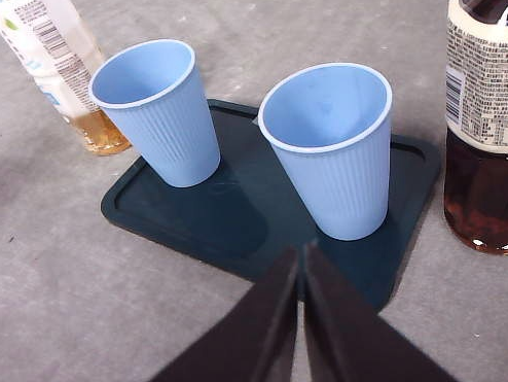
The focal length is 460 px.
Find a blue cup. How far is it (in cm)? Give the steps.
Location: (140, 79)
Opposite edges: (122, 51), (218, 161)
Size in the image = √((218 − 122)² + (161 − 51)²) = 146 px
Physical size ≈ 11.9 cm
Depth = focal length × physical size ÷ size in the image = 460 × 11.9 ÷ 146 = 37.5 cm
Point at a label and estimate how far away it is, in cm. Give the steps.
Location: (39, 23)
Opposite edges: (24, 66), (85, 27)
Size in the image = √((85 − 24)² + (66 − 27)²) = 72 px
Physical size ≈ 5.8 cm
Depth = focal length × physical size ÷ size in the image = 460 × 5.8 ÷ 72 = 37.1 cm
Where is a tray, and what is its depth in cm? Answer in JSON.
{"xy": [233, 222], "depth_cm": 36.7}
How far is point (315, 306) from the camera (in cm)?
9.4
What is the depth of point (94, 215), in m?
0.411
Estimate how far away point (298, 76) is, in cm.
31.1
